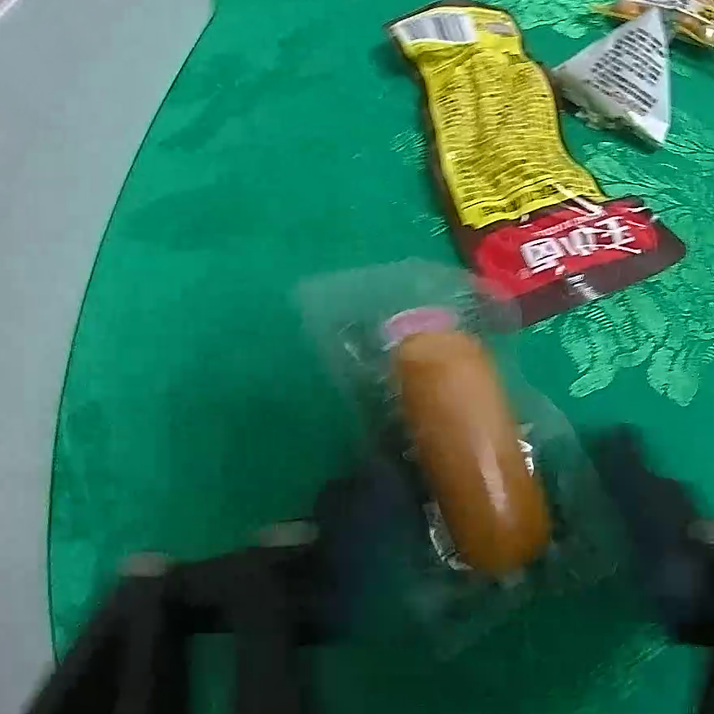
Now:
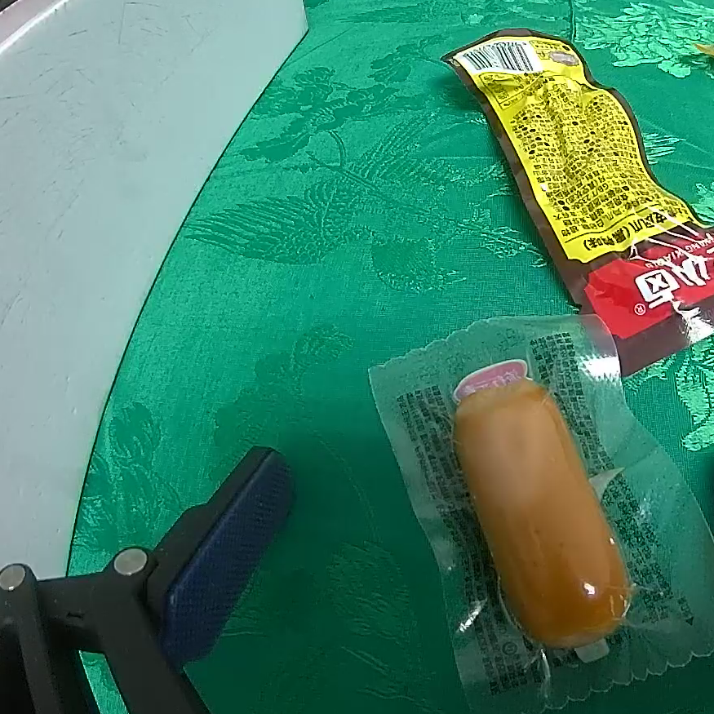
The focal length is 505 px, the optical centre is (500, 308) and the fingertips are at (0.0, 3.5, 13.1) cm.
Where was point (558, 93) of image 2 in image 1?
[484, 65]
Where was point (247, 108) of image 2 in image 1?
[163, 96]
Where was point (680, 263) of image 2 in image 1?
[569, 233]
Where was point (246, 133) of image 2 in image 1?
[162, 122]
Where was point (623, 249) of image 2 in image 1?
[515, 217]
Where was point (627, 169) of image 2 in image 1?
[533, 142]
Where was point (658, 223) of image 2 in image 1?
[553, 194]
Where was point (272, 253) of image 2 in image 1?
[198, 238]
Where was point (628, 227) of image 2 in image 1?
[523, 196]
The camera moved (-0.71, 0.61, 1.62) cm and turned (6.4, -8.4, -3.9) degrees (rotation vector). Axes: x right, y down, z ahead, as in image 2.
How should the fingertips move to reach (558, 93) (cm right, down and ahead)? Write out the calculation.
In image 1: (484, 65)
Lens distortion: too large to triangulate
Depth by eye ≈ 18.4 cm
Right of the camera ≈ 2.3 cm
Down from the camera ≈ -8.4 cm
From the fingertips = (right, down, depth) - fingertips = (2.3, -8.4, 18.4) - (0.0, 3.5, 13.1) = (2.3, -11.9, 5.3) cm
Between the fingers? no
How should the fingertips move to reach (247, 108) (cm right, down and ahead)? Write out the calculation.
In image 1: (163, 96)
Lens distortion: too large to triangulate
Depth by eye ≈ 20.9 cm
Right of the camera ≈ -12.2 cm
Down from the camera ≈ -9.7 cm
From the fingertips = (right, down, depth) - fingertips = (-12.2, -9.7, 20.9) - (0.0, 3.5, 13.1) = (-12.2, -13.2, 7.8) cm
Between the fingers? no
